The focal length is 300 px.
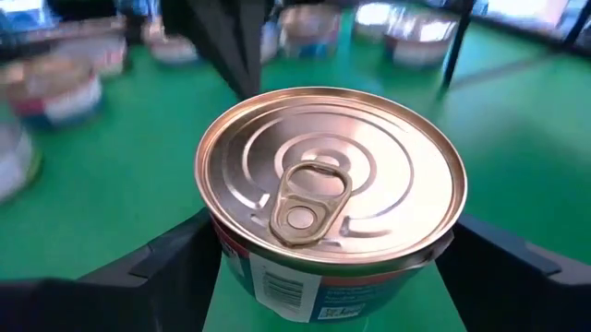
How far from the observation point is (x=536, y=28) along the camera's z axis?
444 millimetres

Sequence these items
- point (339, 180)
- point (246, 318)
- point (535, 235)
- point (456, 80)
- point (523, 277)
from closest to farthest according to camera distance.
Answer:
point (523, 277) → point (339, 180) → point (246, 318) → point (535, 235) → point (456, 80)

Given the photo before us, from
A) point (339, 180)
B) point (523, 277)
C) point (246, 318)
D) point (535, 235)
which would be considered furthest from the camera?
point (535, 235)

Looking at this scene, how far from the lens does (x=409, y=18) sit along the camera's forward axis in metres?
0.392

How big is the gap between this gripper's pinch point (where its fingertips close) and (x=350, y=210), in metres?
0.031

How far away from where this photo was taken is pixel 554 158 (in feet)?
0.801

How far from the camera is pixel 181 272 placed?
7.3 cm

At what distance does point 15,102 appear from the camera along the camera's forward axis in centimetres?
27.9

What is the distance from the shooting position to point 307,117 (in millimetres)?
108

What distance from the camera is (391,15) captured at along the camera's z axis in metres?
0.433

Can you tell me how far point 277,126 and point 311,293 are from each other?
2.16 inches

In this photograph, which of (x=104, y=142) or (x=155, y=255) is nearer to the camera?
(x=155, y=255)

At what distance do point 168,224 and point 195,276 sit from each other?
5.52 inches

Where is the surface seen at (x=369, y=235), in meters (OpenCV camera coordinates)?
(0.017, 0.017, 0.073)

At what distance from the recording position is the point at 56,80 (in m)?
0.298

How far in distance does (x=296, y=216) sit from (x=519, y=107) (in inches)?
13.01

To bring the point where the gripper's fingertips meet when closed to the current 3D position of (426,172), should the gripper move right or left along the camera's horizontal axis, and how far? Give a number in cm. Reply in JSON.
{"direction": "right", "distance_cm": 2.6}

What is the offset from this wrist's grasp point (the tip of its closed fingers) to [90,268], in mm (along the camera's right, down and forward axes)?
(-139, 43, 71)

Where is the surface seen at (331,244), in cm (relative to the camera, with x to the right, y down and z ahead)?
(0.7, 1.8, 7.1)

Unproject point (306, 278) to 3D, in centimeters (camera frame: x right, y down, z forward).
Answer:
(0.1, 2.7, 7.1)

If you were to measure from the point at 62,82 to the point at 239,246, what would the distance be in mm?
332

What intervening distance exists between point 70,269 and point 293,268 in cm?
18.2

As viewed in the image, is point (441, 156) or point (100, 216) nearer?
point (441, 156)

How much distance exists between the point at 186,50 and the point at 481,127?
0.373 meters

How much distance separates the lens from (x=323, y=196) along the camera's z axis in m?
0.081

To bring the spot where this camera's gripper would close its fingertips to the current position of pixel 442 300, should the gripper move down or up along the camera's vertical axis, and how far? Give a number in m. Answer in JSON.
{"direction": "down", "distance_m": 0.053}
